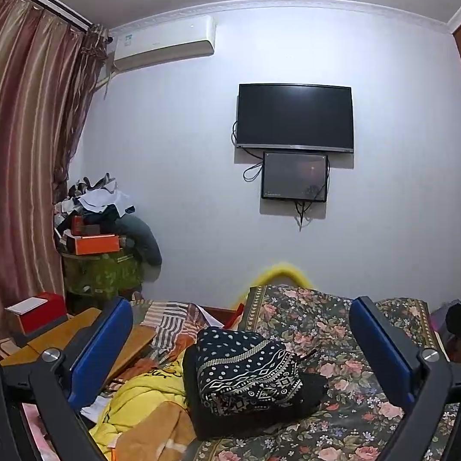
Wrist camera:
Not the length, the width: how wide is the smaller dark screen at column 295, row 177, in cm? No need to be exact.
Approximately 40 centimetres.

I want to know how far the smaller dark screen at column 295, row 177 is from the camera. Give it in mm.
I'd say 1528 millimetres.

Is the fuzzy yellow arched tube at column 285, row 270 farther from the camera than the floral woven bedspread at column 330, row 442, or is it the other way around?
The fuzzy yellow arched tube is the more distant one.

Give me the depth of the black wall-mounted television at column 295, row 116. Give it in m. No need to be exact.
Its depth is about 1.50 metres.

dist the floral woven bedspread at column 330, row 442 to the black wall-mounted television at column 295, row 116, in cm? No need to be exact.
I'd say 159 centimetres.

